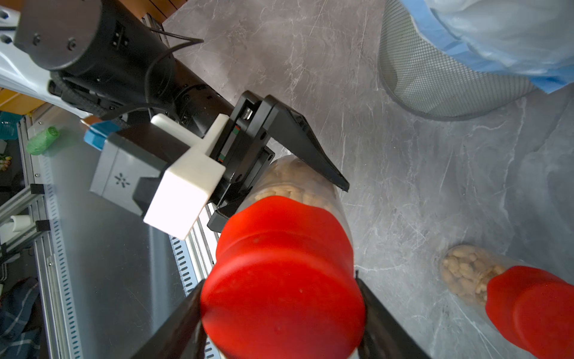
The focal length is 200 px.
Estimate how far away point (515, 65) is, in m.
0.161
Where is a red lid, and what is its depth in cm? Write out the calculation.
Pixel: (284, 305)
Edge pixels: (207, 277), (353, 277)
Size in pixels = 353 - 207 = 146 px
Physical size ≈ 5.1 cm
Depth = focal length × physical size / size in pixels = 200 × 5.1 / 146 = 7.0 cm
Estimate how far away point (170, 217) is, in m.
0.089
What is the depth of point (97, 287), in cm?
49.7
